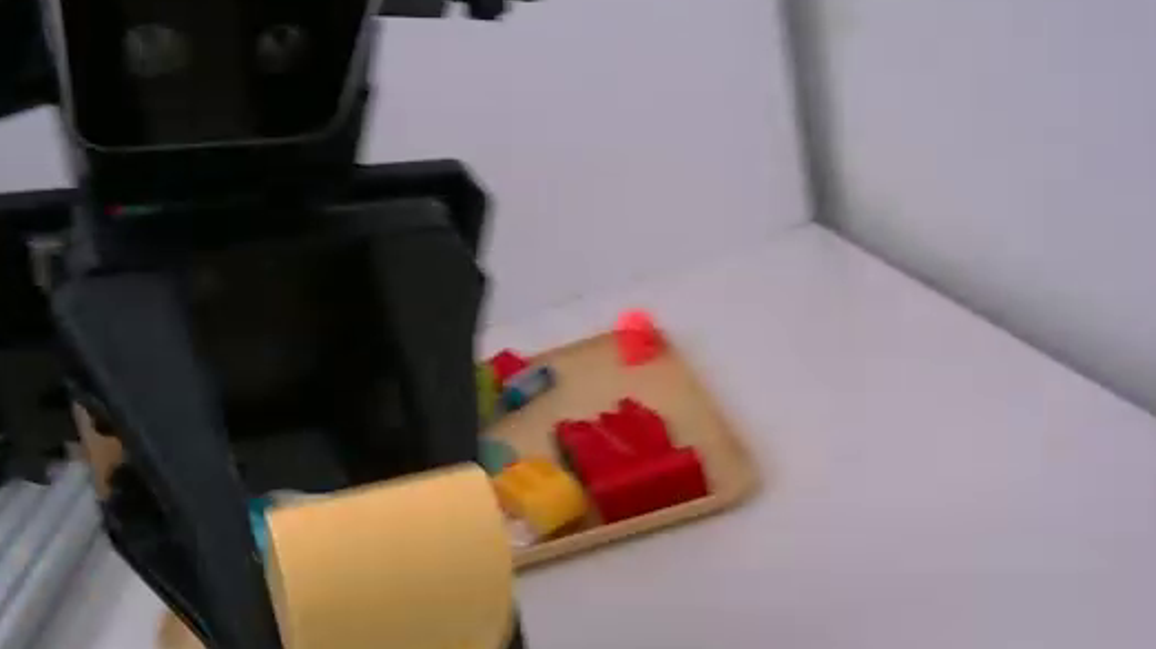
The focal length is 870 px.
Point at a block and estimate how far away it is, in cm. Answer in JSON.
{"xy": [393, 592], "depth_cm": 12.0}
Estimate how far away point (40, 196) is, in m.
0.162
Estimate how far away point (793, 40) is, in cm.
75.5
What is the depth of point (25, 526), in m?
0.688
